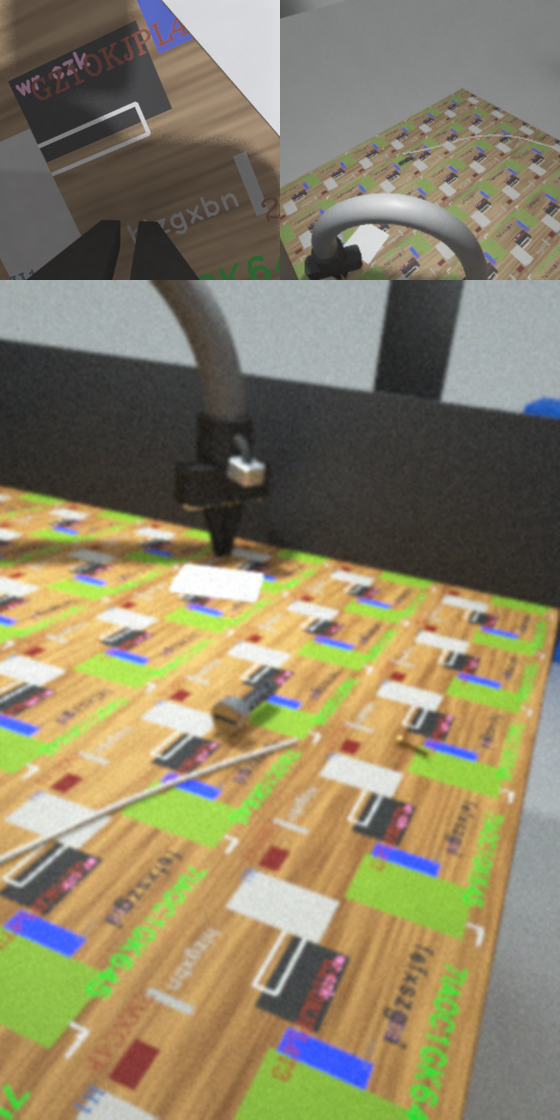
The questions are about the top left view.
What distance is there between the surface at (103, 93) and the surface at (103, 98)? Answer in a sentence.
In the real scene, the surface at (103, 93) and the surface at (103, 98) are separated by 0.2 cm, point to point.
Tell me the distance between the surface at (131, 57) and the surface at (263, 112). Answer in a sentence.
A string stretched from the surface at (131, 57) to the surface at (263, 112) would measure 5.1 cm.
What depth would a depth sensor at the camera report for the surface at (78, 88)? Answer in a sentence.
From the look of it, the surface at (78, 88) is 11.8 cm from the camera.
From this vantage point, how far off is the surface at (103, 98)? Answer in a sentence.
The distance from the camera to the surface at (103, 98) is 11.7 cm.
